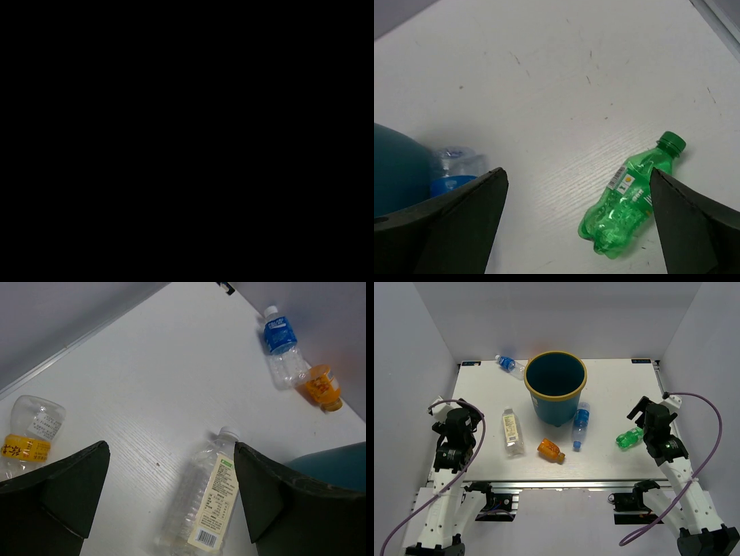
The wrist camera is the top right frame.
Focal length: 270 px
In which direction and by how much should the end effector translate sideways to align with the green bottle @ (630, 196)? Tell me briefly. 50 mm to the right, approximately.
